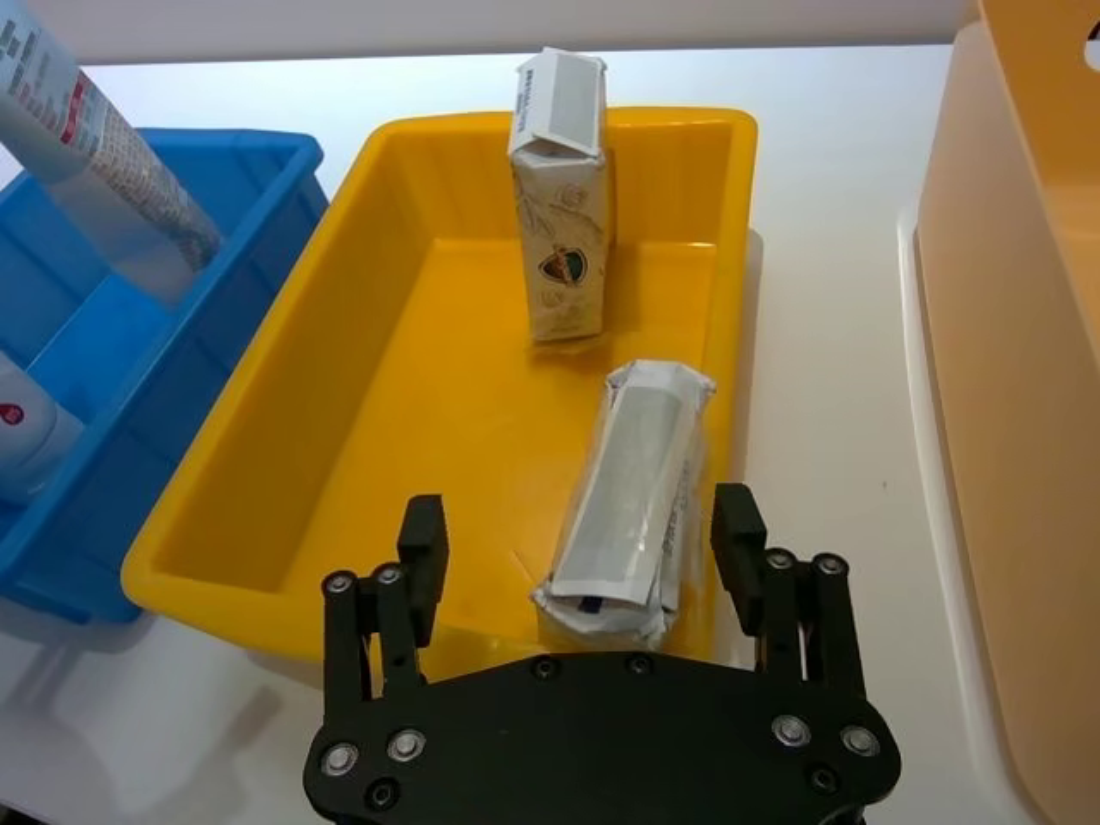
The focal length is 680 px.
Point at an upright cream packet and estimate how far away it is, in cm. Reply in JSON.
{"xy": [564, 208], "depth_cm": 25.3}
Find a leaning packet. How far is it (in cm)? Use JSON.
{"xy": [636, 464], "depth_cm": 15.9}
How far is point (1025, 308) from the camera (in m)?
0.181
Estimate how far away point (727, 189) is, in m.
0.262
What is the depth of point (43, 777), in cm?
24.7
